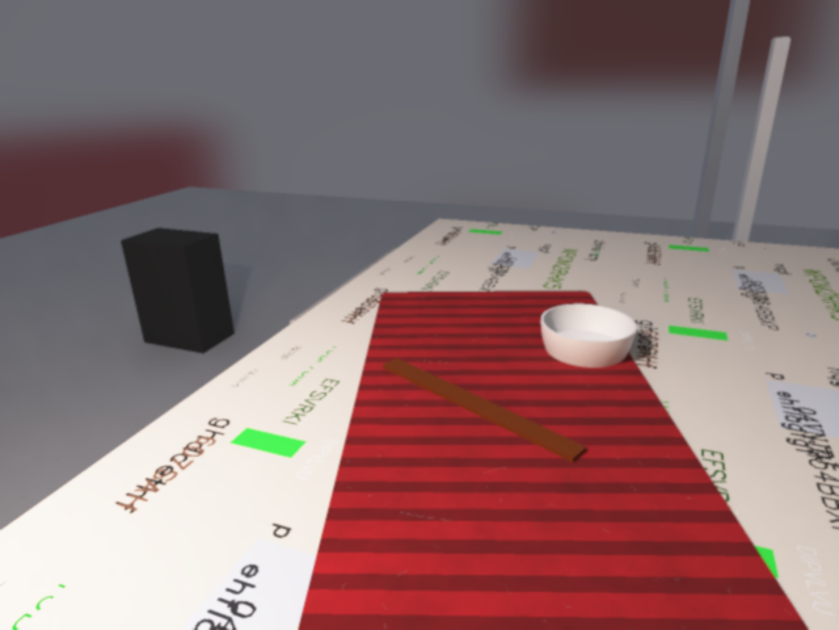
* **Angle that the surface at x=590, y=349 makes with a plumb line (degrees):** 8
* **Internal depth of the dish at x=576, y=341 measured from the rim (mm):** 32
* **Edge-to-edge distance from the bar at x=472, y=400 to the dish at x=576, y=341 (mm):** 124
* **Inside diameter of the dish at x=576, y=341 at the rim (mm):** 102
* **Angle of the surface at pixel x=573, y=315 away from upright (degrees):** 10
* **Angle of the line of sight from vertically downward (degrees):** 67
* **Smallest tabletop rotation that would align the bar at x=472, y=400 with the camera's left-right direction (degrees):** 45
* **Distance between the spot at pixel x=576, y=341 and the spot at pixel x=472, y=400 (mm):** 142
